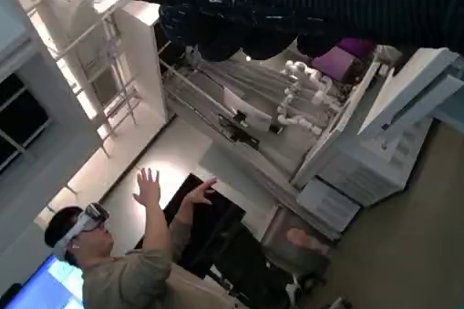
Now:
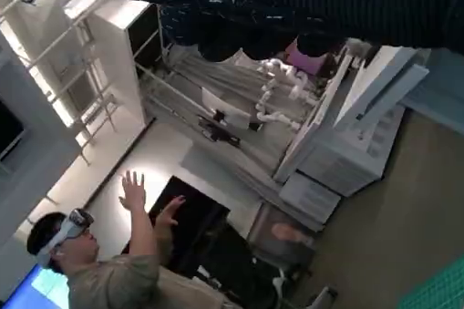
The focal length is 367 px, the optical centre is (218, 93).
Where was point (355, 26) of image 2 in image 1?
on the gripper
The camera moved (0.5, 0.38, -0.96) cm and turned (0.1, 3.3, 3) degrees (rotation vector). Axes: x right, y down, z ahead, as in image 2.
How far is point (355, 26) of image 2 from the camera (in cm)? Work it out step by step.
Same point in image 1: it moves with the camera, so can't triangulate
Depth by eye ≈ 7.2 cm
